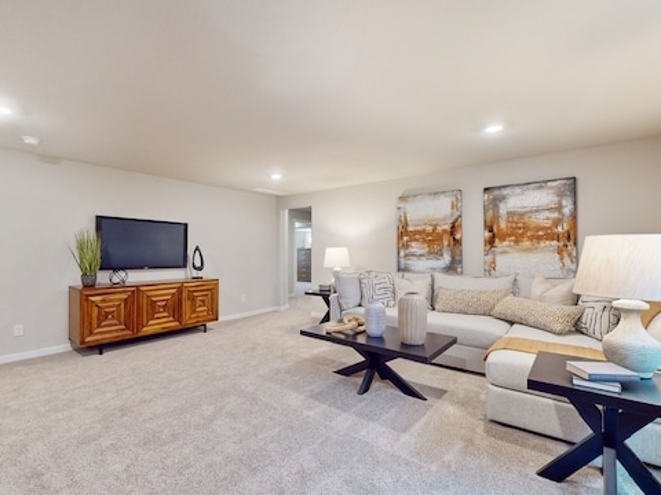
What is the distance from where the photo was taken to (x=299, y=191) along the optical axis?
5.93 metres

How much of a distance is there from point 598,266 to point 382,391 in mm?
1724

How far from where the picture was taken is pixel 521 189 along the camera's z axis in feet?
13.0

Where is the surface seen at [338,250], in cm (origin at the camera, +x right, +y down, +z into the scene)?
(9, 5, 503)

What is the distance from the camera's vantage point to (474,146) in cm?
354

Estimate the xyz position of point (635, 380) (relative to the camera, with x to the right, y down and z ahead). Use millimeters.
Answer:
(1340, 588, 1611)

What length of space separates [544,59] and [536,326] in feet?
6.93

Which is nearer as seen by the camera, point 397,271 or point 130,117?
point 130,117

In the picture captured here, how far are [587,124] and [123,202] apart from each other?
4.95 meters

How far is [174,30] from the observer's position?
1.60 meters

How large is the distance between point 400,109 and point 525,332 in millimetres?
2081

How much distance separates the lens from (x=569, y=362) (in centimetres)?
177

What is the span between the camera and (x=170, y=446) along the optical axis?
1.93 meters

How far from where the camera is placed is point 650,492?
1.60 meters

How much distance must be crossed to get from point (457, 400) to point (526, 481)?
0.87 metres

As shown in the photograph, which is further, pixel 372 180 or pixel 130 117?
pixel 372 180

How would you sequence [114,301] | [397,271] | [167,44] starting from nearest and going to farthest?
[167,44] < [114,301] < [397,271]

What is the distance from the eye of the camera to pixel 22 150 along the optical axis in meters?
3.41

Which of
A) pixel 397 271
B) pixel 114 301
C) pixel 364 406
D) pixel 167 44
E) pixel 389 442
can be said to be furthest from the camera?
pixel 397 271

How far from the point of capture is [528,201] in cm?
394

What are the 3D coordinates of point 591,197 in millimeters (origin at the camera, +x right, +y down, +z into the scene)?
(2625, -508, 3664)

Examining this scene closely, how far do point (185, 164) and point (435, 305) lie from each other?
11.0 feet

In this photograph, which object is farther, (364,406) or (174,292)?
(174,292)
